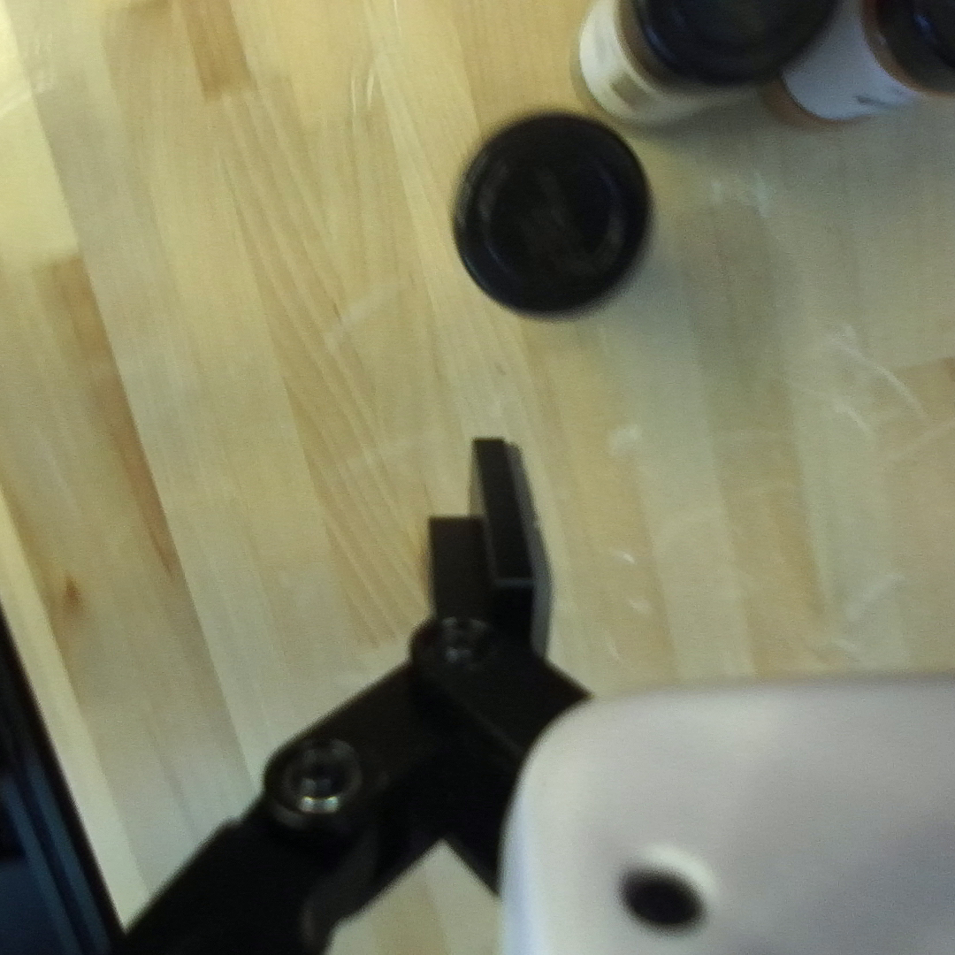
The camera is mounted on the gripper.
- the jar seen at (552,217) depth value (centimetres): 20.7
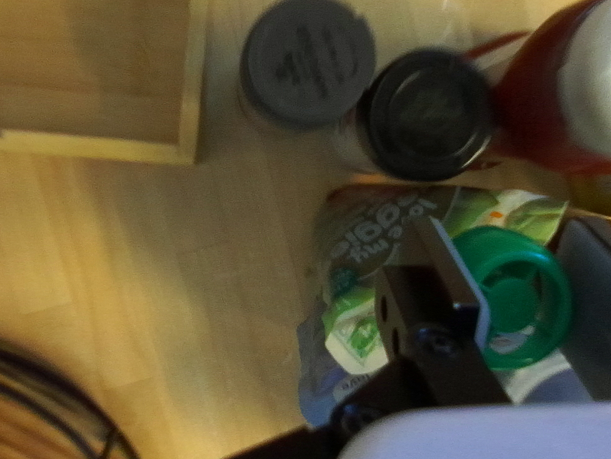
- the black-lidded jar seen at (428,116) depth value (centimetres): 21.9
